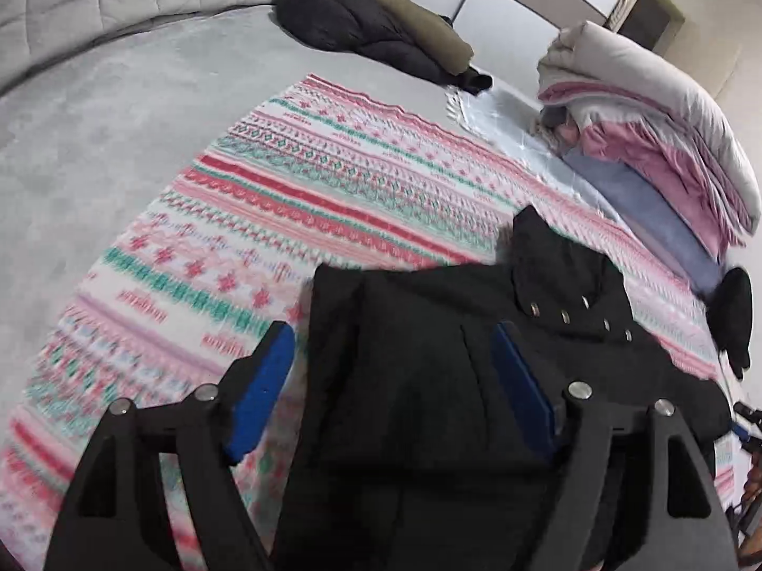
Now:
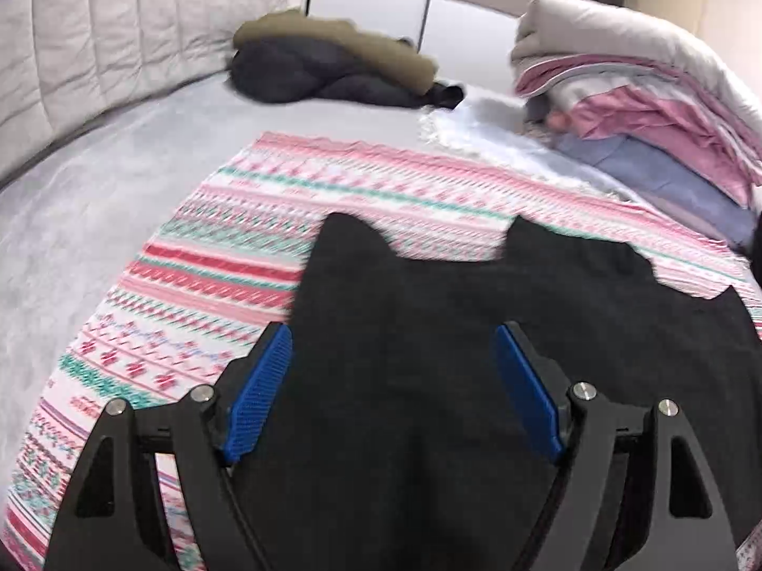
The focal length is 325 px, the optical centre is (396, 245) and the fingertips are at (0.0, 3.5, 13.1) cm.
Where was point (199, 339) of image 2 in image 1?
[260, 249]
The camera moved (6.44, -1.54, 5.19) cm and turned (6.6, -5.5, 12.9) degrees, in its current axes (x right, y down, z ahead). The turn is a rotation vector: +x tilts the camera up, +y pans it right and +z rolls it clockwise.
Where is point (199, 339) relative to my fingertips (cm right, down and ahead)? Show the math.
Same point in image 1: (260, 249)
Lens distortion: too large to triangulate
Depth by eye ≈ 19.7 cm
Right of the camera ≈ -14.3 cm
Down from the camera ≈ 6.9 cm
Offset = (right, down, depth) − fingertips = (-14.3, 6.9, 19.7) − (0.0, 3.5, 13.1) = (-14.3, 3.4, 6.6) cm
Between the fingers? no
